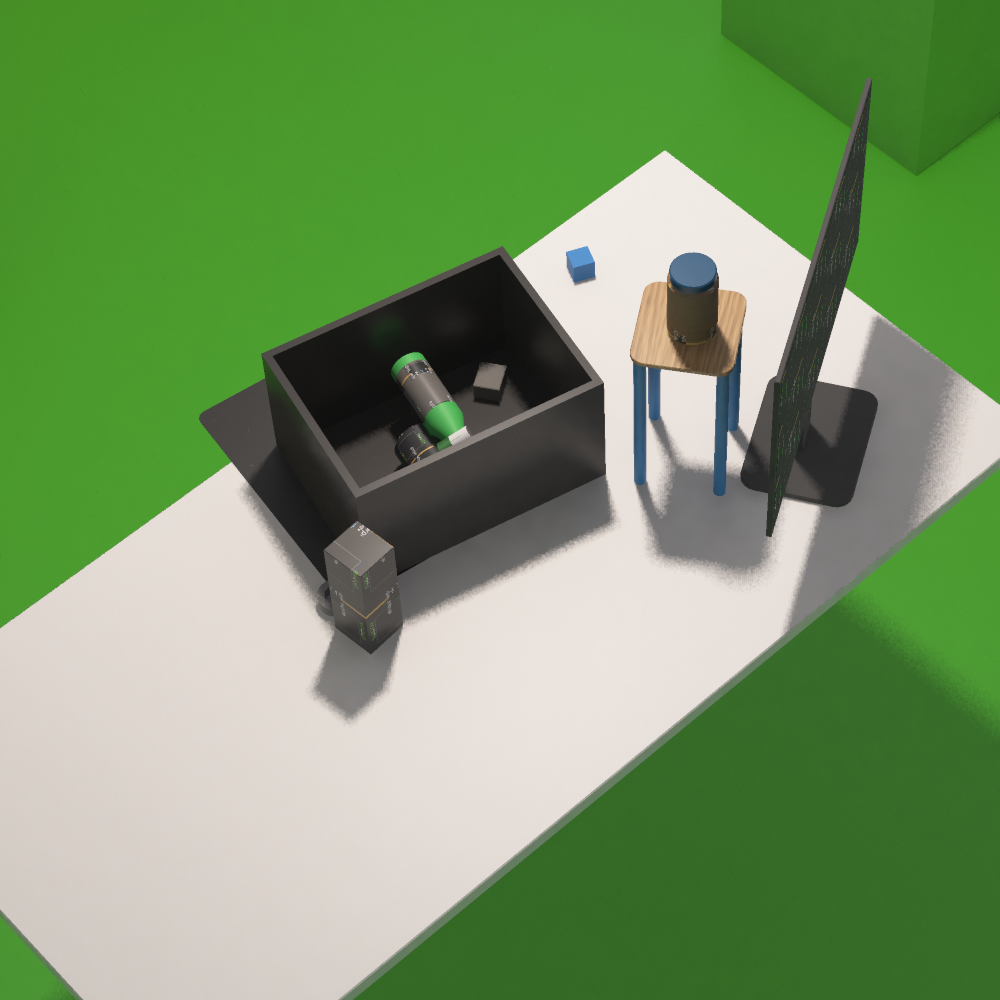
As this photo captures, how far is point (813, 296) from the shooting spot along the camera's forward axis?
404.5 cm

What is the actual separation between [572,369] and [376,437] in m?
0.348

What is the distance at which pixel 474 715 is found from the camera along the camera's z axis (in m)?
4.181

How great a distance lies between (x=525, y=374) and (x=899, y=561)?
1131mm

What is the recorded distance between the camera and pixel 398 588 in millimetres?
4198

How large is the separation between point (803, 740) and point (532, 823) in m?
1.193

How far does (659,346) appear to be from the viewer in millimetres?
4177

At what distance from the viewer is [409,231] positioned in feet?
19.329

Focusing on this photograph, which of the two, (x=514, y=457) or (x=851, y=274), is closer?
(x=514, y=457)

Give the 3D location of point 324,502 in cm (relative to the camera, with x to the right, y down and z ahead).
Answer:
(-25.7, 0.4, 433.9)

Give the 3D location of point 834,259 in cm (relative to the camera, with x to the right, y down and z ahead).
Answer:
(47.4, -34.1, 420.6)

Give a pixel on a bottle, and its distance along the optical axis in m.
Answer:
(427, 395), 4.361 m

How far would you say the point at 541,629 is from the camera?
4261 millimetres

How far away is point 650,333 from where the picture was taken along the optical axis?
4.191m

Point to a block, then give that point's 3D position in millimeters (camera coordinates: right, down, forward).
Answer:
[490, 381], at (-14, -179, 4489)

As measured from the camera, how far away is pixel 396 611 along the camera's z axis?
4.234 m

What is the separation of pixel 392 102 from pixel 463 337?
1.712 m

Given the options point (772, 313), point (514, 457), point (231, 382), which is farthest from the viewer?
point (231, 382)

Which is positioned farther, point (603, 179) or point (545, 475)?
point (603, 179)
